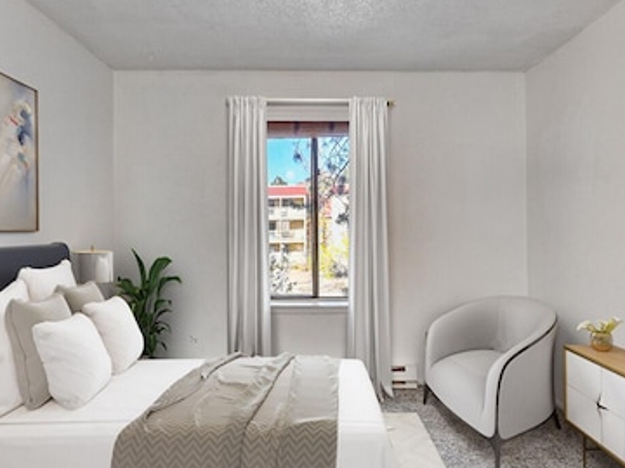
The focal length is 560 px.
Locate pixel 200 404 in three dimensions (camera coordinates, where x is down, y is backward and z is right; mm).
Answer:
(799, -2632, -523)

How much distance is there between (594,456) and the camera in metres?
3.47

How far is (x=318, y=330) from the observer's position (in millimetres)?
4936

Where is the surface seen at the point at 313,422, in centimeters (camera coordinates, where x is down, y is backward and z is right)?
(80, -239, 1)

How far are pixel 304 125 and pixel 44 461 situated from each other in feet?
11.5

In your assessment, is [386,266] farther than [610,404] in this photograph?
Yes

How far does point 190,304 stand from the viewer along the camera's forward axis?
4932mm

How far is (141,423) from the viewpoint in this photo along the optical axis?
7.89 ft

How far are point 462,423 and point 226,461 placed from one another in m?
2.33

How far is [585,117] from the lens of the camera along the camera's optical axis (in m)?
3.87

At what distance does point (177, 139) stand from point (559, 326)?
3483 mm

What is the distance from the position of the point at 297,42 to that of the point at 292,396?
2626 millimetres

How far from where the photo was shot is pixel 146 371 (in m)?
3.30

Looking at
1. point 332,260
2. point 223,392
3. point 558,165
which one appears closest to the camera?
point 223,392

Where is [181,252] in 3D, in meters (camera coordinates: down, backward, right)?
(0.16, -4.92, -1.15)

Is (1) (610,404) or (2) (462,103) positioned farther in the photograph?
(2) (462,103)

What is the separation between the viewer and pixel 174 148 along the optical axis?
490cm

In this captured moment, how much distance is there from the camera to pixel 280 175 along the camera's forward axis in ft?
16.8

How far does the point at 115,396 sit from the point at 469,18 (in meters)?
3.14

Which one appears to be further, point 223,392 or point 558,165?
point 558,165

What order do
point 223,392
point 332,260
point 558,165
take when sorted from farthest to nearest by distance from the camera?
point 332,260
point 558,165
point 223,392

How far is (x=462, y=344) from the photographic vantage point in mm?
4405

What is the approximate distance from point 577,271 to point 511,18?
1.84m
